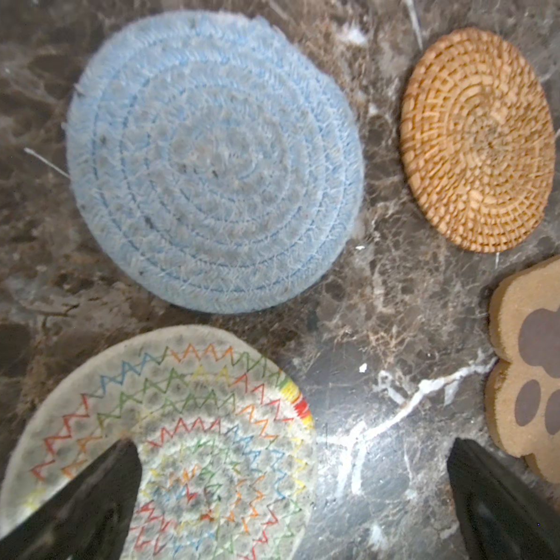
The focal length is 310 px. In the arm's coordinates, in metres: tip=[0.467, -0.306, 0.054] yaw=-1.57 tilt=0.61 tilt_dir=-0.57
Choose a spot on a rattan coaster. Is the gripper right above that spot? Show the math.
Rattan coaster: pixel (475, 133)
Spot straight below the gripper: (269, 420)
Error right in the image ≈ 0.108 m
Error up in the image ≈ 0.123 m
Image right, in the arm's axes = (cos(yaw), sin(yaw)) = (cos(-1.57), sin(-1.57)) = (0.001, -1.000)
Image up, in the arm's axes = (-sin(yaw), cos(yaw)) = (1.000, 0.001)
Move = error right × image right + error up × image up = 0.108 × (0.001, -1.000) + 0.123 × (1.000, 0.001) = (0.123, -0.108) m
New position = tip + move = (0.467, -0.306) + (0.123, -0.108) = (0.590, -0.414) m
Distance to move = √(0.123² + (-0.108)²) = 0.164 m
Lined up (within 0.02 m)? 0.164 ≥ 0.02, so no
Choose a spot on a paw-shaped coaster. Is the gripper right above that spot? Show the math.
Paw-shaped coaster: pixel (556, 376)
Spot straight below the gripper: (269, 420)
Error right in the image ≈ 0.173 m
Error up in the image ≈ 0.000 m
Image right, in the arm's axes = (cos(yaw), sin(yaw)) = (cos(-1.57), sin(-1.57)) = (0.001, -1.000)
Image up, in the arm's axes = (-sin(yaw), cos(yaw)) = (1.000, 0.001)
Move = error right × image right + error up × image up = 0.173 × (0.001, -1.000) + 0.000 × (1.000, 0.001) = (0.000, -0.173) m
New position = tip + move = (0.467, -0.306) + (0.000, -0.173) = (0.467, -0.479) m
Distance to move = √(0.000² + (-0.173)²) = 0.173 m
Lined up (within 0.02 m)? 0.173 ≥ 0.02, so no
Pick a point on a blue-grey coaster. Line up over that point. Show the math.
Blue-grey coaster: pixel (213, 148)
Spot straight below the gripper: (269, 420)
Error right in the image ≈ -0.022 m
Error up in the image ≈ 0.096 m
Image right, in the arm's axes = (cos(yaw), sin(yaw)) = (cos(-1.57), sin(-1.57)) = (0.001, -1.000)
Image up, in the arm's axes = (-sin(yaw), cos(yaw)) = (1.000, 0.001)
Move = error right × image right + error up × image up = -0.022 × (0.001, -1.000) + 0.096 × (1.000, 0.001) = (0.096, 0.022) m
New position = tip + move = (0.467, -0.306) + (0.096, 0.022) = (0.563, -0.284) m
Distance to move = √(0.096² + 0.022²) = 0.098 m
Lined up before moving (within 0.02 m)? 0.098 ≥ 0.02, so no
